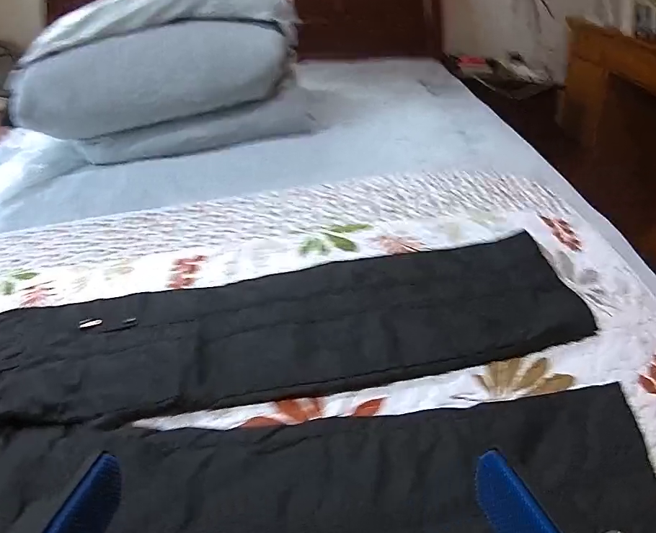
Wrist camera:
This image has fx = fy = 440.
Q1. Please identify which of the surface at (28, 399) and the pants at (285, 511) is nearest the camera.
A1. the pants at (285, 511)

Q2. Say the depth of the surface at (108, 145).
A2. approximately 1.076 m

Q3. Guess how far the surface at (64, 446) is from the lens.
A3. approximately 0.373 m

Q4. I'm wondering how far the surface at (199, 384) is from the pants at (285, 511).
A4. approximately 0.175 m

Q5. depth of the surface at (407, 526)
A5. approximately 0.303 m

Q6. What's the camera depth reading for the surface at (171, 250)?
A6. approximately 0.715 m

